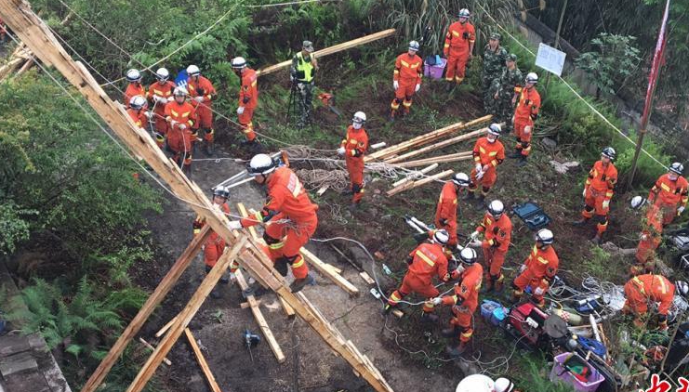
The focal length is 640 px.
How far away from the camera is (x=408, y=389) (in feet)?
30.5

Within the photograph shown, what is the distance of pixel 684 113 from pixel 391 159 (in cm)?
1000

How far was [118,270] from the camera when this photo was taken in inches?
381

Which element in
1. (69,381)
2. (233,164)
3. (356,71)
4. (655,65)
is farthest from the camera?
(356,71)

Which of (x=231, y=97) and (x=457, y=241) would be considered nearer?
(x=457, y=241)

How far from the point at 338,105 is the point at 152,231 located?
5635 millimetres

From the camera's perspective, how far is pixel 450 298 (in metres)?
9.30

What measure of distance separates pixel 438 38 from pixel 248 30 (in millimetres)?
4704

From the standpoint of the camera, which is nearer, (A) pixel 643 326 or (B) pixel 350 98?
(A) pixel 643 326

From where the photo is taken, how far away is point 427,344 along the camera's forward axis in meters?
9.94

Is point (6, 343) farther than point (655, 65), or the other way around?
point (655, 65)

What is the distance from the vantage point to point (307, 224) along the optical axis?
8.65m

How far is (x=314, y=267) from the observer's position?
11066mm

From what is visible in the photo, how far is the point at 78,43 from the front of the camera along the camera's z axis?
14.7 m

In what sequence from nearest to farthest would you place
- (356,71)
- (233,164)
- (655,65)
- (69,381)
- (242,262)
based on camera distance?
(242,262)
(69,381)
(655,65)
(233,164)
(356,71)

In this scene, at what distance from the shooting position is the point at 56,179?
9449 millimetres

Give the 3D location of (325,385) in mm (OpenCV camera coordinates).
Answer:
(-269, 2770, 9268)

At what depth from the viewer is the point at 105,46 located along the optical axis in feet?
48.3

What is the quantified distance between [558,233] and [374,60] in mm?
6684

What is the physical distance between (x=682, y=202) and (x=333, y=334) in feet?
24.2

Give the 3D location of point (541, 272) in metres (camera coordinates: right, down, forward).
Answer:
(3.09, 1.20, 9.90)

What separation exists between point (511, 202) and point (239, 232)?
7.46m

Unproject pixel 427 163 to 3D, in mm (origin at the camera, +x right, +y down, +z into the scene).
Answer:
(1752, -696, 13494)
